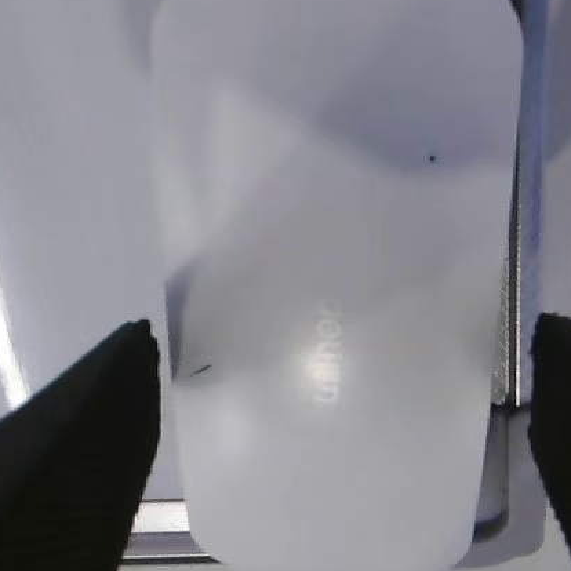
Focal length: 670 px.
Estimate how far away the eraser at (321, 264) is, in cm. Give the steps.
Actual size ≈ 5.8 cm
Edge pixels: (178, 264), (504, 264)
Size in pixels = 504 - 178 = 326 px
Distance = focal length × actual size / size in pixels = 670 × 5.8 / 326 = 11.9 cm
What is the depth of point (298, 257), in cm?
11.9
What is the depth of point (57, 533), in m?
0.081
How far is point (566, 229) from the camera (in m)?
0.161
